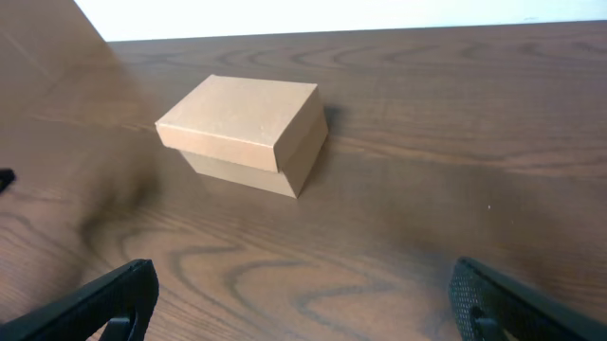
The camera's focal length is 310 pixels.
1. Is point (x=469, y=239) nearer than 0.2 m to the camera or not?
no
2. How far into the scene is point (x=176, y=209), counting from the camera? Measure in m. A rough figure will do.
0.48
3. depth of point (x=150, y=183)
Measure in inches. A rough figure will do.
21
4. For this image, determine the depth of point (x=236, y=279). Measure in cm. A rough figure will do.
39
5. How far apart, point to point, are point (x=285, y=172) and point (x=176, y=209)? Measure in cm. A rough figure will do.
20
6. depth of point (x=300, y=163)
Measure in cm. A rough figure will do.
43
